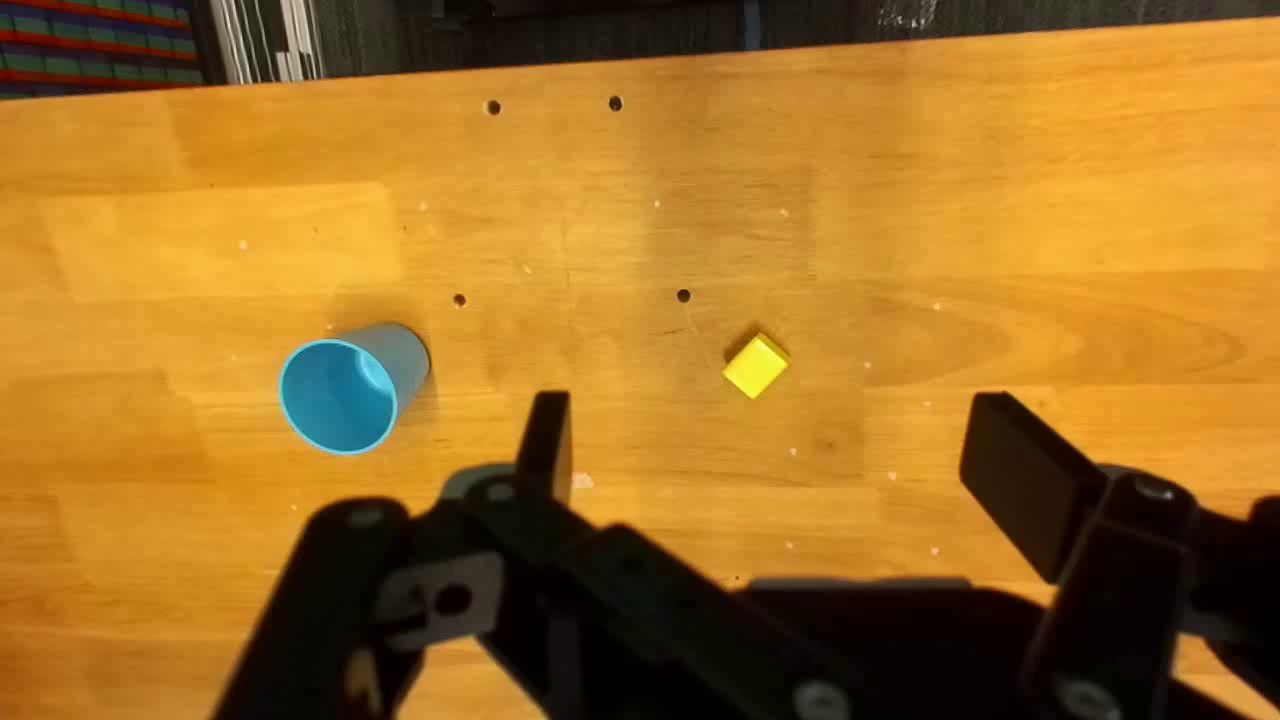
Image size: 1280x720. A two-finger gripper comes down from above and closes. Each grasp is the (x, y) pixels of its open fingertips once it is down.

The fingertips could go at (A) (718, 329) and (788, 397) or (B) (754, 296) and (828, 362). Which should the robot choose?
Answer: A

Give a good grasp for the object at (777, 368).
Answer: [[727, 339], [784, 385]]

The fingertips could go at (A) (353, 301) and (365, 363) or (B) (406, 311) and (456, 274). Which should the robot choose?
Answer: A

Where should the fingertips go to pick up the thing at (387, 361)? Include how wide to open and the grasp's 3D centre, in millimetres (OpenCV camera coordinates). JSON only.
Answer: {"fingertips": [[370, 371], [440, 368]], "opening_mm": 50, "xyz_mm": [-160, 5, 492]}

